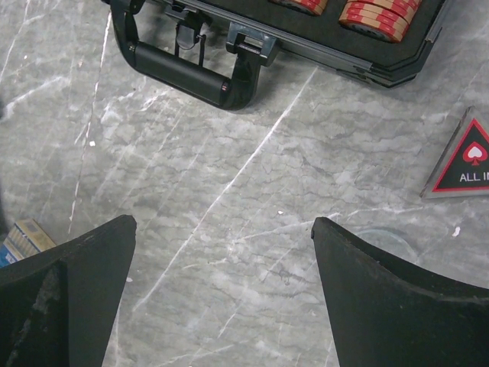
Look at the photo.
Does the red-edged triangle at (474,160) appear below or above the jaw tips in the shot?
The red-edged triangle at (474,160) appears above the jaw tips in the shot.
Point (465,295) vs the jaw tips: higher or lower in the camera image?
Point (465,295) is lower in the camera image.
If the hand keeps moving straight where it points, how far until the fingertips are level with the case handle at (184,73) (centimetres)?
Along the gripper's pointing direction, the case handle at (184,73) lies ahead of the fingertips by 16.0 centimetres.
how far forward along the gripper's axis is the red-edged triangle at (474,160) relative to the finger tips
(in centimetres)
To be level with the red-edged triangle at (474,160), the gripper must still advance 7.6 centimetres.
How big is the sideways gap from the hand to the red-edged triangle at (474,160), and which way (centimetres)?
The side-to-side move that centers the gripper on the red-edged triangle at (474,160) is 17.1 centimetres right.
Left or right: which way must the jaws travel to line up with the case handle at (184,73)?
In the photo, the case handle at (184,73) is found to the left of the gripper.
